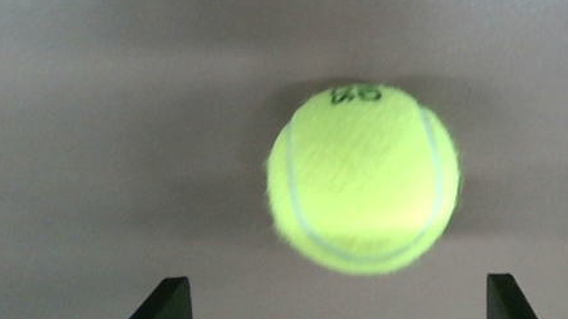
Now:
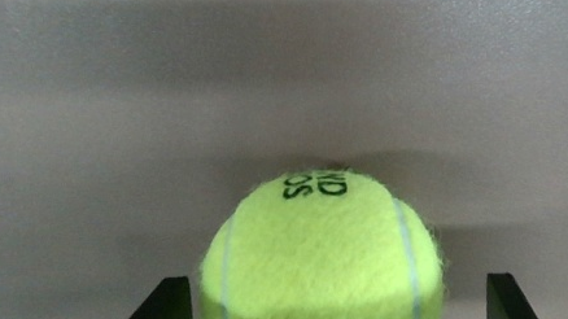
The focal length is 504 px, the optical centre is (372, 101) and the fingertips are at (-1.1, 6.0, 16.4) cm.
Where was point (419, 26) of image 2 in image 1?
out of view
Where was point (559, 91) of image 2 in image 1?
out of view
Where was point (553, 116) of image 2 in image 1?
[563, 70]
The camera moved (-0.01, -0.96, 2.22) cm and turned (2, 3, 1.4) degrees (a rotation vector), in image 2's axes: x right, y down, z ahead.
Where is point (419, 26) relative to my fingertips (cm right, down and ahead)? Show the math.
In image 1: out of view, so can't triangulate
Estimated depth ≈ 16.1 cm
Right of the camera = (x − centre x) × depth / focal length = (419 − 372) × 16.1 / 504 = 1.5 cm
Down from the camera = (y − centre y) × depth / focal length = (26 − 101) × 16.1 / 504 = -2.4 cm
From the fingertips = (right, down, depth) − fingertips = (1.5, -2.4, 16.1) − (-1.1, 6.0, 16.4) = (2.6, -8.4, -0.3) cm
Is that point where the fingertips would close? no
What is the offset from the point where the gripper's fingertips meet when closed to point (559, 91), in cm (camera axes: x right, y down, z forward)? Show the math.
In image 1: out of view, so can't triangulate
Estimated depth ≈ 16.6 cm
Right of the camera = (x − centre x) × depth / focal length = (559 − 372) × 16.6 / 504 = 6.2 cm
Down from the camera = (y − centre y) × depth / focal length = (91 − 101) × 16.6 / 504 = -0.3 cm
From the fingertips = (right, down, depth) − fingertips = (6.2, -0.3, 16.6) − (-1.1, 6.0, 16.4) = (7.3, -6.3, 0.2) cm
Is that point where the fingertips would close? no
